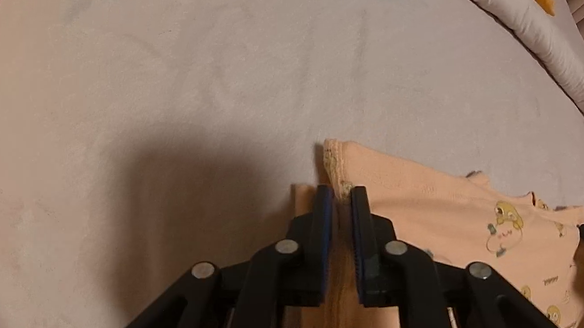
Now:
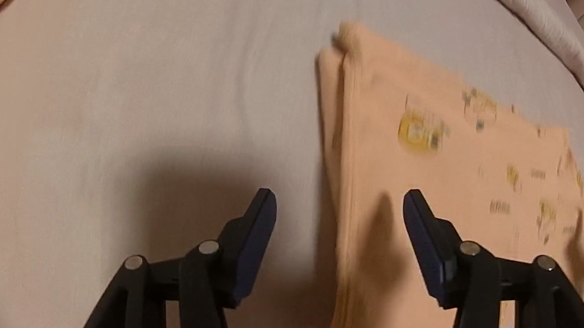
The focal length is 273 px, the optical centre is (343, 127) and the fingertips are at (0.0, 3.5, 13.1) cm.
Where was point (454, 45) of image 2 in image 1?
[476, 121]
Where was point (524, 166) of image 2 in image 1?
[539, 279]
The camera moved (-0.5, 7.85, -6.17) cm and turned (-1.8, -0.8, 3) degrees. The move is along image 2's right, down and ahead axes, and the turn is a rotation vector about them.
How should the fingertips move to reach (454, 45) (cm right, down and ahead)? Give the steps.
In image 1: (476, 121)
Lens distortion: too large to triangulate
Depth: about 29.3 cm
Right of the camera: about 13.1 cm
Down from the camera: about -9.7 cm
Offset = (right, down, depth) - fingertips = (13.1, -9.7, 29.3) - (0.0, 3.5, 13.1) = (13.1, -13.2, 16.2) cm
If I closed now, would that point be between the fingertips? no
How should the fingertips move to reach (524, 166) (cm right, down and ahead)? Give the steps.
In image 1: (539, 279)
Lens distortion: too large to triangulate
Depth: about 22.8 cm
Right of the camera: about 18.1 cm
Down from the camera: about 3.9 cm
Offset = (right, down, depth) - fingertips = (18.1, 3.9, 22.8) - (0.0, 3.5, 13.1) = (18.1, 0.4, 9.7) cm
If I closed now, would that point be between the fingertips? no
